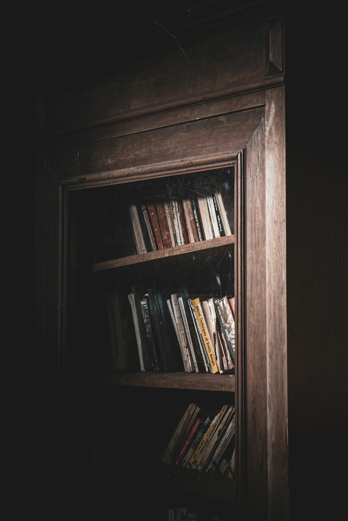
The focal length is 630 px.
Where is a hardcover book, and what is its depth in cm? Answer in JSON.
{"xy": [166, 332], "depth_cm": 179.6}
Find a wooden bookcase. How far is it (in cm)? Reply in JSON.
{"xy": [247, 260], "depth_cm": 159.5}
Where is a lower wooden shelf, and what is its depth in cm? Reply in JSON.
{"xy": [172, 381], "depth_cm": 172.3}
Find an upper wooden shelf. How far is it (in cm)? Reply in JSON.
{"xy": [165, 253], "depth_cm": 176.2}
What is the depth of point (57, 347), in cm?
187.3
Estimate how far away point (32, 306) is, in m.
1.956
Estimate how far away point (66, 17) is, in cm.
196.0
